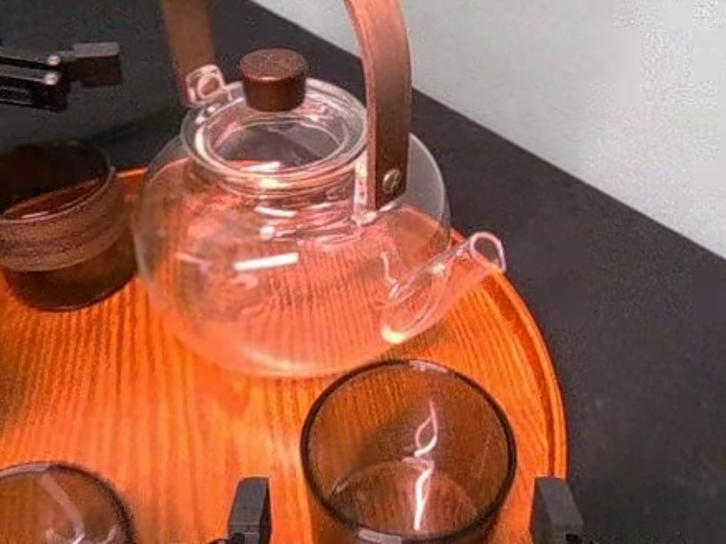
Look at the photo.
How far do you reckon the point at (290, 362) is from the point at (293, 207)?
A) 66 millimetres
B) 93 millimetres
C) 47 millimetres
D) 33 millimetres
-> A
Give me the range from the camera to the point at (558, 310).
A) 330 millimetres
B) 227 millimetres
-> A
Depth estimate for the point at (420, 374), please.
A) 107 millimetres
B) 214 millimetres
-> B
